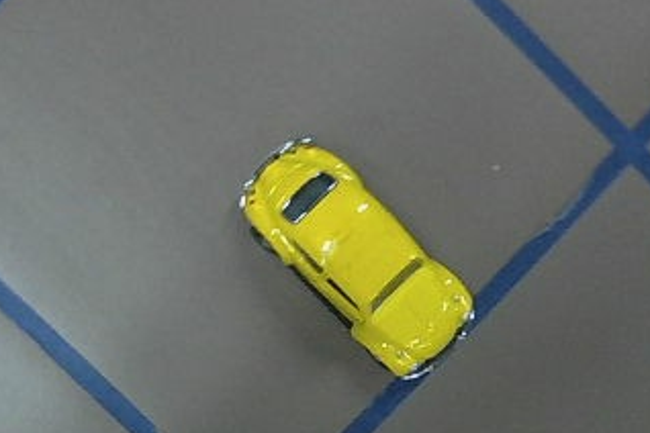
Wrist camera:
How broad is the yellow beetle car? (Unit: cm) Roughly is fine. The yellow beetle car: about 4 cm.
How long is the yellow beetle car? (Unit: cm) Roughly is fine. That's around 10 cm.
